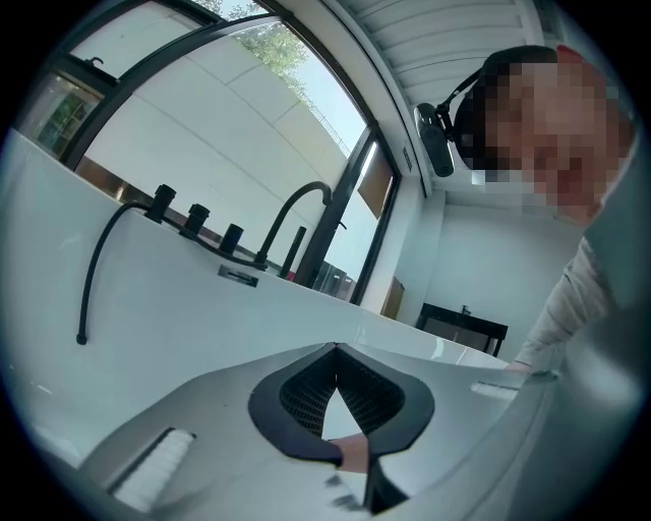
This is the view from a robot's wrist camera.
hey which is further back, the point at [438, 197] or the low dark table seen at [464, 316]
Reply in plain English.
When the point at [438, 197] and the low dark table seen at [464, 316] are compared by camera distance, the farther is the point at [438, 197].
Checking: how far is the white wall seen at [457, 253] from my camera right now? No need to be exact. Reply in plain English.
The camera sees the white wall seen at [457, 253] at a depth of 182 cm.
How long would a straight line from the low dark table seen at [464, 316] to the point at [438, 197] be? No need to be exact. Reply in plain English.
The distance separating the low dark table seen at [464, 316] and the point at [438, 197] is roughly 190 cm.
Tell me the distance between the camera and the point at [455, 309]. No need to be exact. Reply in plain English.
The range from the camera to the point at [455, 309] is 159 cm.
